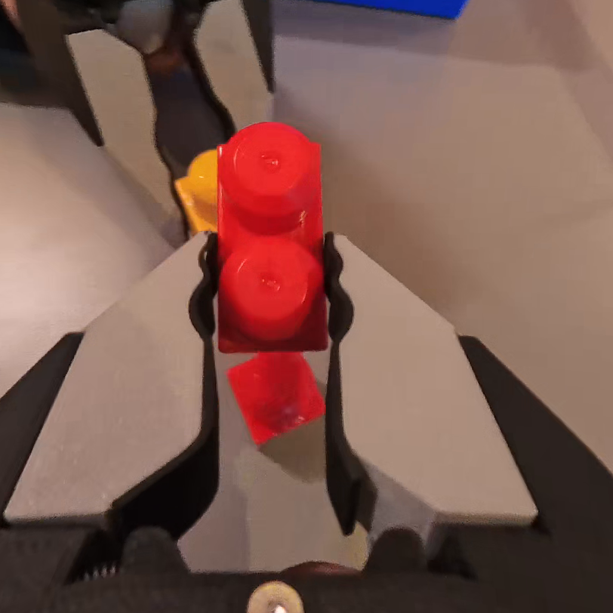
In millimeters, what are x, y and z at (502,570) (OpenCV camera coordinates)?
(23, 31, 61)

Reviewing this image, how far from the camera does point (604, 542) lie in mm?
64

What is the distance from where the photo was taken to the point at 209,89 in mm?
199

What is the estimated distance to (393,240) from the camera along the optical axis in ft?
0.860

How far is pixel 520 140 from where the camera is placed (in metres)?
0.292

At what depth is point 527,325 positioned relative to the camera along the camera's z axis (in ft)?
0.833

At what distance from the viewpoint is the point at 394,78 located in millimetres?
299

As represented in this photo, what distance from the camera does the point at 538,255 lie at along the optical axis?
0.878 feet

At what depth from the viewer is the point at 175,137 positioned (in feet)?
0.885

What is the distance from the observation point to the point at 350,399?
8.1 centimetres
